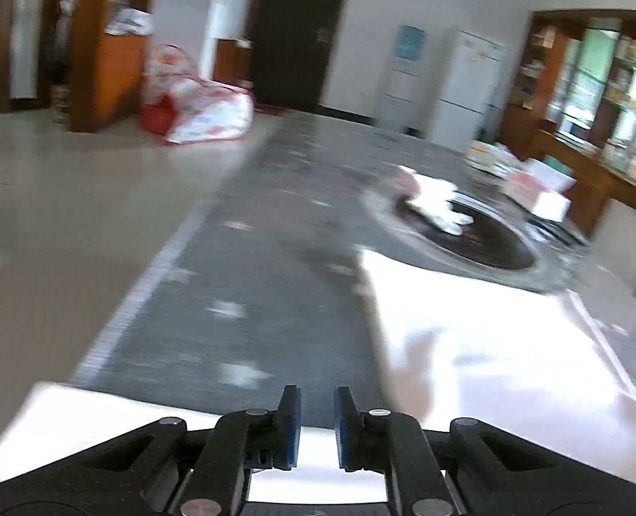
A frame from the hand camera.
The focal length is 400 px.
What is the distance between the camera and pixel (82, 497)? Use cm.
Around 5.2 cm.

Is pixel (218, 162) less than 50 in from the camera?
no

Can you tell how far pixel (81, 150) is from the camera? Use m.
It's about 2.435 m away.

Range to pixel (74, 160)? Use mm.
Its depth is about 2269 mm.

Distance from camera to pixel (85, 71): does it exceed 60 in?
yes

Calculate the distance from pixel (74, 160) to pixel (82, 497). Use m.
I get 2.830 m.

